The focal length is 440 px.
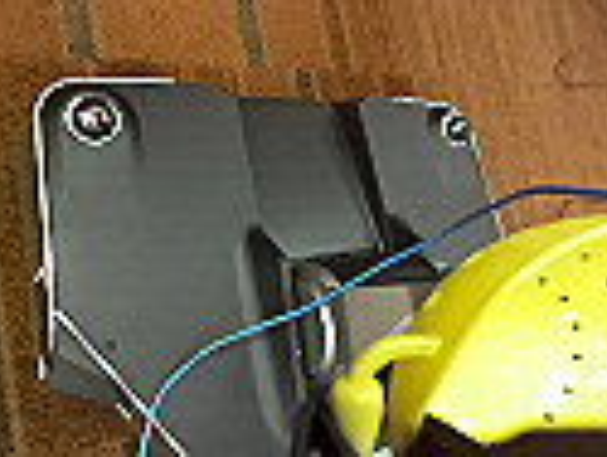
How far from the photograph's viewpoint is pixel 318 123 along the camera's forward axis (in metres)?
0.664

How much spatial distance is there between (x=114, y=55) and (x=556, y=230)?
31.26 inches

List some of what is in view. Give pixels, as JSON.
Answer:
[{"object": "blue cable", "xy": [356, 284]}]

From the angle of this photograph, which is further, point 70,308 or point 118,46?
point 118,46

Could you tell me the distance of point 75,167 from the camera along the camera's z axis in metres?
0.438

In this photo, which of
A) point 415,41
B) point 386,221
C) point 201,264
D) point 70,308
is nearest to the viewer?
point 70,308

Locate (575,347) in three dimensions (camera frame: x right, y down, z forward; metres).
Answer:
(0.091, 0.040, 0.152)

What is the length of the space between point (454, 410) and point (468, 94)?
122.7 centimetres

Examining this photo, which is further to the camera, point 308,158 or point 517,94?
point 517,94

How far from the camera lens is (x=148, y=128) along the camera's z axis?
1.564ft

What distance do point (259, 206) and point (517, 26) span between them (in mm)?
1262

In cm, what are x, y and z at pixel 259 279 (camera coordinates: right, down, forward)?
(-4.7, 5.4, 46.4)

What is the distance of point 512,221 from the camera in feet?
4.104

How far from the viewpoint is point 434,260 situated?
61.6 centimetres

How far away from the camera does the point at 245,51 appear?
2.923 feet

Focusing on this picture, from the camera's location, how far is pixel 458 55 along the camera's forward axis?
1.229 meters

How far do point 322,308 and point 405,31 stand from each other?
0.954m

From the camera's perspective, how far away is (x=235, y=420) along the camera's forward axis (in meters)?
0.425
